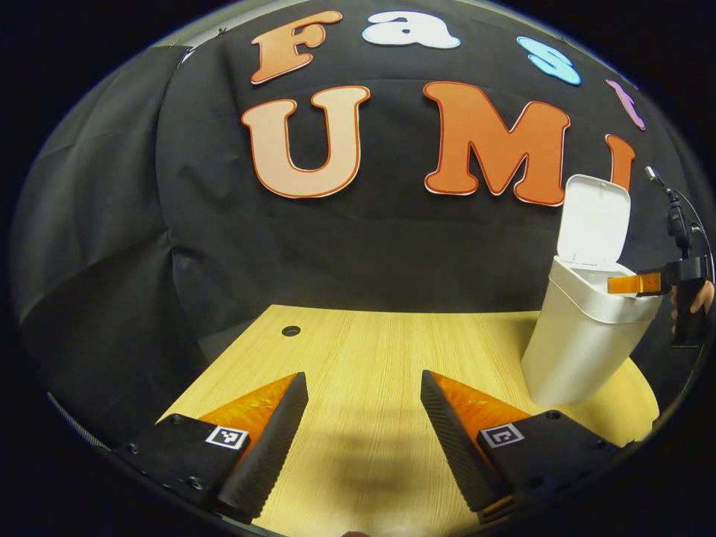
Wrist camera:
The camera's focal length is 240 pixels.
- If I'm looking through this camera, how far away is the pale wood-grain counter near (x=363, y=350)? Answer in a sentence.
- The pale wood-grain counter near (x=363, y=350) has a depth from the camera of 50.0 centimeters.
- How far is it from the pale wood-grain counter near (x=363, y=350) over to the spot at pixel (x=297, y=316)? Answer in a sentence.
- The distance from the pale wood-grain counter near (x=363, y=350) to the spot at pixel (x=297, y=316) is 23.4 centimeters.
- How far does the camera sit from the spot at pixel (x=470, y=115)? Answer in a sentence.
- The distance between the lens and the spot at pixel (x=470, y=115) is 36.1 centimeters.
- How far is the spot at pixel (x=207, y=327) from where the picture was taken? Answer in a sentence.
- The estimated depth of the spot at pixel (x=207, y=327) from the camera is 56.7 centimeters.
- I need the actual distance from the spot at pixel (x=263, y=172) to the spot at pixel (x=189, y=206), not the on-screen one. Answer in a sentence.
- distance from the spot at pixel (x=263, y=172) to the spot at pixel (x=189, y=206) is roughly 21.5 centimeters
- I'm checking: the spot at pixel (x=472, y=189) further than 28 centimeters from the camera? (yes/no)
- Yes
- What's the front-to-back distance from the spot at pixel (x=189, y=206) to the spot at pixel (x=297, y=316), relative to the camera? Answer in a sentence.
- The distance from the camera to the spot at pixel (x=297, y=316) exceeds that to the spot at pixel (x=189, y=206) by 17.5 centimeters.
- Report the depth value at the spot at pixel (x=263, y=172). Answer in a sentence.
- The spot at pixel (x=263, y=172) has a depth from the camera of 47.8 centimeters.
